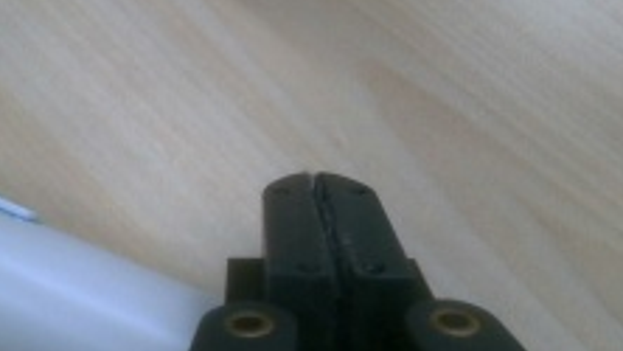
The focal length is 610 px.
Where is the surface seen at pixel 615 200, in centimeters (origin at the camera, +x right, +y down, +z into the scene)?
(6.9, 0.6, 14.5)

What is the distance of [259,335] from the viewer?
2.72 inches

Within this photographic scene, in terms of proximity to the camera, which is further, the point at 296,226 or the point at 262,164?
the point at 262,164

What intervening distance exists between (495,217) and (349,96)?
4.3 centimetres

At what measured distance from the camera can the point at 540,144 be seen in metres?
0.148

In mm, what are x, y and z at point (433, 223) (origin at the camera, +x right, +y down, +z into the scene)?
(26, 10, 136)

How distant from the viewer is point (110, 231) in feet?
0.409

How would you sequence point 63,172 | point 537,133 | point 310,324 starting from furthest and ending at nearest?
point 537,133 > point 63,172 > point 310,324

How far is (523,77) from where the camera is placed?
15.5 cm

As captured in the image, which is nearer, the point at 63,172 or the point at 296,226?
the point at 296,226

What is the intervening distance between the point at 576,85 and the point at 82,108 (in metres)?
0.119

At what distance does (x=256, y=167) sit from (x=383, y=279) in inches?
2.51

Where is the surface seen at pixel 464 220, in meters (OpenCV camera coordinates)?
(0.033, 0.010, 0.137)

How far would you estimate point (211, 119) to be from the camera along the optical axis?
13.8cm

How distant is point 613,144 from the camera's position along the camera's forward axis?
0.150 meters

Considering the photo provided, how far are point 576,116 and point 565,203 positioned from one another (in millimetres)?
24

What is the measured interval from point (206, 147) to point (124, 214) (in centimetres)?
2.3

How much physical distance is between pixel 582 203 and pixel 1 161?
0.424 feet

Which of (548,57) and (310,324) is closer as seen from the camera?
(310,324)

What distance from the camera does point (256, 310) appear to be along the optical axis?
0.239 ft

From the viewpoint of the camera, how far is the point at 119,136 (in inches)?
5.25

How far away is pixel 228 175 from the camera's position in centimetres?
13.3

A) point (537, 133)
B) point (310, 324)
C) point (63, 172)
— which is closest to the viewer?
point (310, 324)
